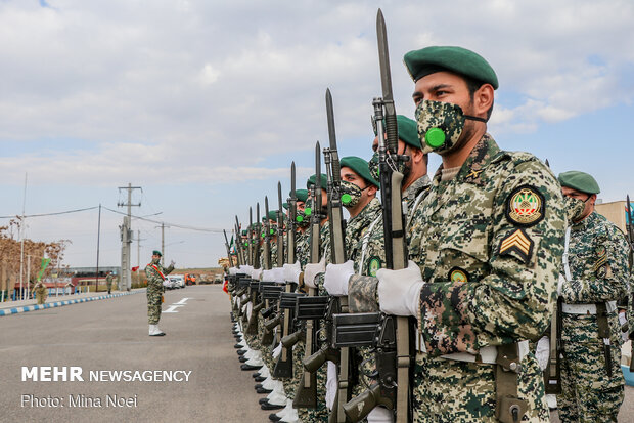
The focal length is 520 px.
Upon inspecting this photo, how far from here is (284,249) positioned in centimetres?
744

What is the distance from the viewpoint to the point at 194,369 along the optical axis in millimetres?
8219

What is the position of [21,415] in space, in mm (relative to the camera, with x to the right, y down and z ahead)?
(-3243, 2237, 5664)

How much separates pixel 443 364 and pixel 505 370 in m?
0.22

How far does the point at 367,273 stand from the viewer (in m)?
2.85

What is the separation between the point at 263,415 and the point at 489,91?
4.70 m

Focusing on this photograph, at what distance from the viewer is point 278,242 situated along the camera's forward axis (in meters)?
6.57

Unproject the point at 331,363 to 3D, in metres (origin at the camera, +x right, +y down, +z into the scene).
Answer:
(0.09, 0.97, 3.30)

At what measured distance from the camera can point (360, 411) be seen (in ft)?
6.42

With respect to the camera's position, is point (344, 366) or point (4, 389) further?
point (4, 389)

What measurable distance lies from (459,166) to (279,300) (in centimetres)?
360

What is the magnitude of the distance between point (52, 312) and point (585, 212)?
19704mm

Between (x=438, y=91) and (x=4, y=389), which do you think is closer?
(x=438, y=91)

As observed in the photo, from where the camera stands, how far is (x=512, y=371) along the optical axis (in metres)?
1.72

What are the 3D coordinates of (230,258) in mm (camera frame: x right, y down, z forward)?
(-2573, 1401, 15344)

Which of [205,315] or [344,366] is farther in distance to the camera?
[205,315]

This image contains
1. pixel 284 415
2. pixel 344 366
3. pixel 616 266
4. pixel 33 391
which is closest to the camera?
pixel 344 366

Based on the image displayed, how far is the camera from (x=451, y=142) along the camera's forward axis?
2.00 m

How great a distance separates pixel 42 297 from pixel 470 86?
25.7m

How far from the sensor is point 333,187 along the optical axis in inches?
137

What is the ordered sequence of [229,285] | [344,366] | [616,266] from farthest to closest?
1. [229,285]
2. [616,266]
3. [344,366]

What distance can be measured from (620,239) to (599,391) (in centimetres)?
118

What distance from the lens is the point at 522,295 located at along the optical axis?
5.13 feet
